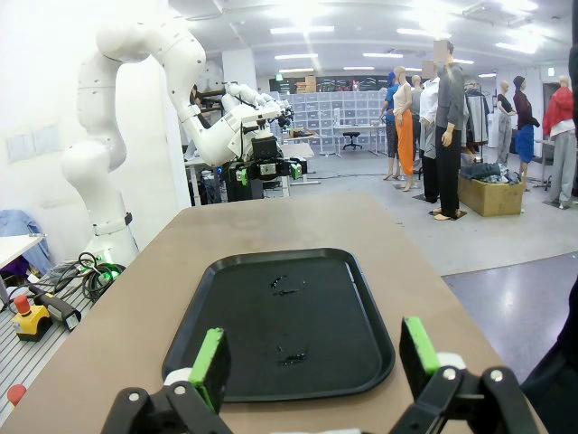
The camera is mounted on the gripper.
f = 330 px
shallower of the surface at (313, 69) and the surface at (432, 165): surface at (432, 165)
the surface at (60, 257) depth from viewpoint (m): 2.15
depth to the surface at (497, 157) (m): 4.78
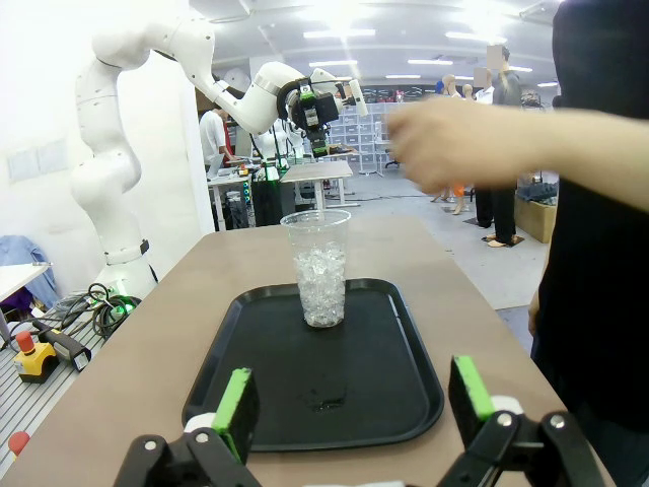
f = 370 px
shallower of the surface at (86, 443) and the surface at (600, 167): surface at (600, 167)
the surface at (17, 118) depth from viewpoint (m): 1.70
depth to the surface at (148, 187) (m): 1.88
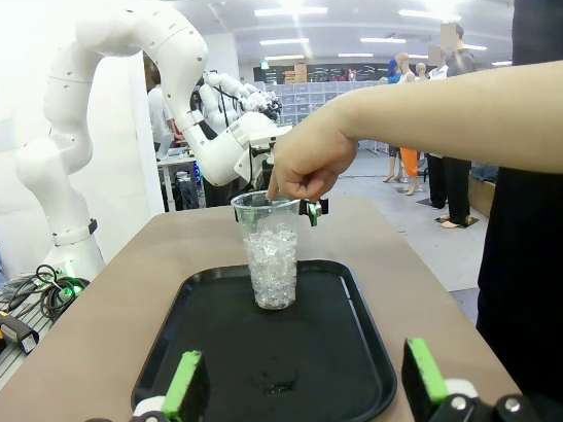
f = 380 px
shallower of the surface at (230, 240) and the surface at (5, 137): surface at (230, 240)
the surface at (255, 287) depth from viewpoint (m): 0.47
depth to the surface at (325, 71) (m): 5.66
